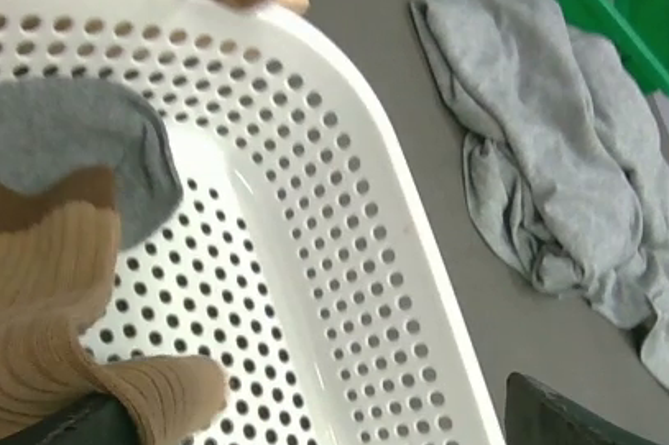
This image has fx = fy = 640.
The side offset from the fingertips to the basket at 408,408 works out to 0.041 m right.
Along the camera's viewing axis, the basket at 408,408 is 0.303 m out.
